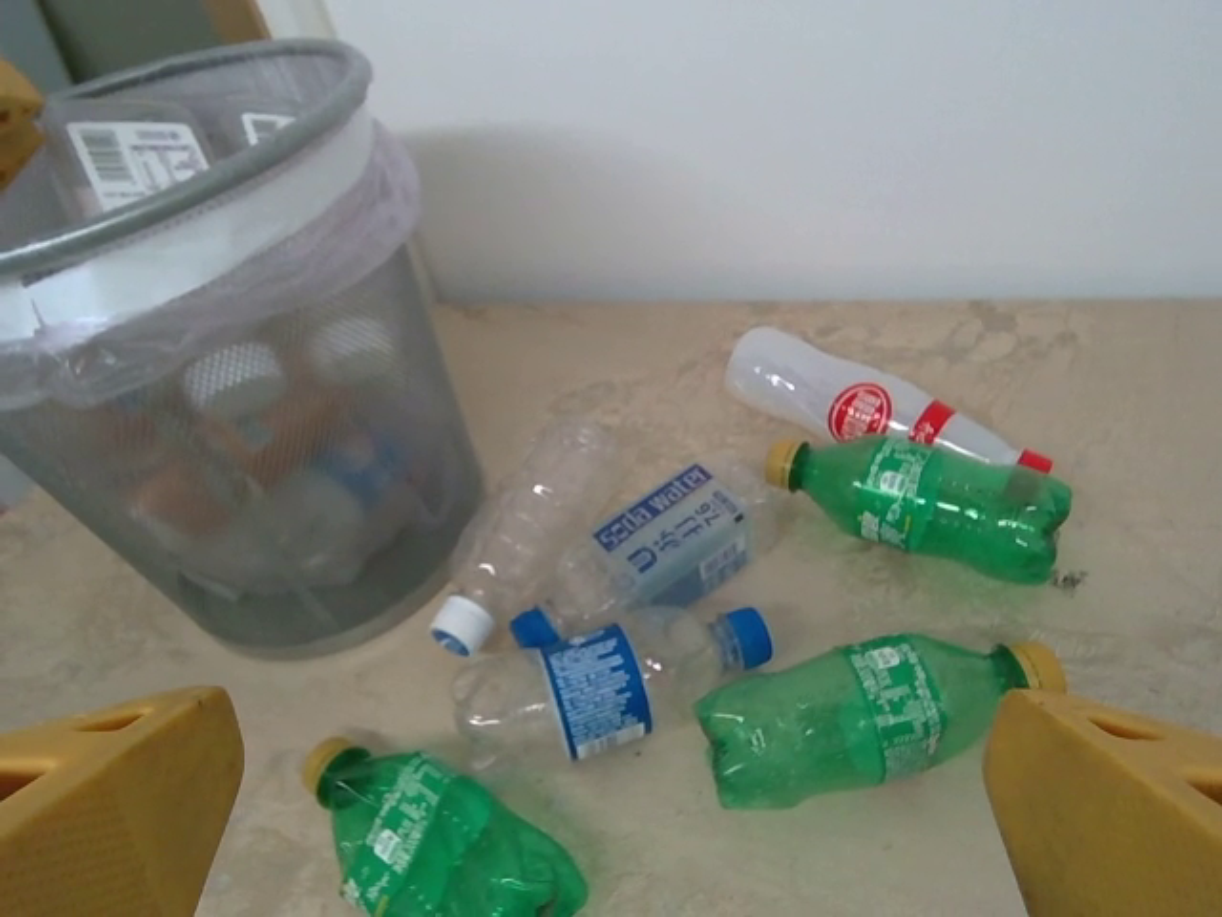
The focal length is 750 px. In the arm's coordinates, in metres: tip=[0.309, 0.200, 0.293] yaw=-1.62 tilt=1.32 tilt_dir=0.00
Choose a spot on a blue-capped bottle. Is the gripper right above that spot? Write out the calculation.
Blue-capped bottle: at (602, 688)
Spot straight below the gripper: below the picture
Gap right in the picture ≈ -0.049 m
Gap up in the picture ≈ 0.139 m
Picture right, in the arm's axes = (cos(yaw), sin(yaw)) = (cos(-1.62), sin(-1.62)) = (-0.049, -0.999)
Picture up, in the arm's axes = (-sin(yaw), cos(yaw)) = (0.999, -0.049)
Move = gap right × picture right + gap up × picture up = -0.049 × (-0.049, -0.999) + 0.139 × (0.999, -0.049) = (0.141, 0.042) m
Goal = tip + move = (0.309, 0.200) + (0.141, 0.042) = (0.450, 0.242) m
Distance to move = √(0.141² + 0.042²) = 0.147 m
Lined up (within 0.02 m)? 0.147 ≥ 0.02, so no
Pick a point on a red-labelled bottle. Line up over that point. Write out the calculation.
Red-labelled bottle: at (860, 405)
Spot straight below the gripper: below the picture
Gap right in the picture ≈ 0.110 m
Gap up in the picture ≈ 0.322 m
Picture right, in the arm's axes = (cos(yaw), sin(yaw)) = (cos(-1.62), sin(-1.62)) = (-0.049, -0.999)
Picture up, in the arm's axes = (-sin(yaw), cos(yaw)) = (0.999, -0.049)
Move = gap right × picture right + gap up × picture up = 0.110 × (-0.049, -0.999) + 0.322 × (0.999, -0.049) = (0.316, -0.126) m
Goal = tip + move = (0.309, 0.200) + (0.316, -0.126) = (0.625, 0.074) m
Distance to move = √(0.316² + (-0.126)²) = 0.340 m
Lined up already (within 0.02 m)? 0.340 ≥ 0.02, so no
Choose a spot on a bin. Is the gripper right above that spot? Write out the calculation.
Bin: at (392, 363)
Spot straight below the gripper: below the picture
Gap right in the picture ≈ -0.136 m
Gap up in the picture ≈ 0.268 m
Picture right, in the arm's axes = (cos(yaw), sin(yaw)) = (cos(-1.62), sin(-1.62)) = (-0.049, -0.999)
Picture up, in the arm's axes = (-sin(yaw), cos(yaw)) = (0.999, -0.049)
Move = gap right × picture right + gap up × picture up = -0.136 × (-0.049, -0.999) + 0.268 × (0.999, -0.049) = (0.274, 0.123) m
Goal = tip + move = (0.309, 0.200) + (0.274, 0.123) = (0.583, 0.323) m
Distance to move = √(0.274² + 0.123²) = 0.300 m
Lined up (within 0.02 m)? 0.300 ≥ 0.02, so no
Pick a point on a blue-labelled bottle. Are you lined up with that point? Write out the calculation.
Blue-labelled bottle: at (659, 545)
Spot straight below the gripper: below the picture
Gap right in the picture ≈ -0.018 m
Gap up in the picture ≈ 0.222 m
Picture right, in the arm's axes = (cos(yaw), sin(yaw)) = (cos(-1.62), sin(-1.62)) = (-0.049, -0.999)
Picture up, in the arm's axes = (-sin(yaw), cos(yaw)) = (0.999, -0.049)
Move = gap right × picture right + gap up × picture up = -0.018 × (-0.049, -0.999) + 0.222 × (0.999, -0.049) = (0.223, 0.007) m
Goal = tip + move = (0.309, 0.200) + (0.223, 0.007) = (0.532, 0.207) m
Distance to move = √(0.223² + 0.007²) = 0.223 m
Lined up (within 0.02 m)? 0.223 ≥ 0.02, so no
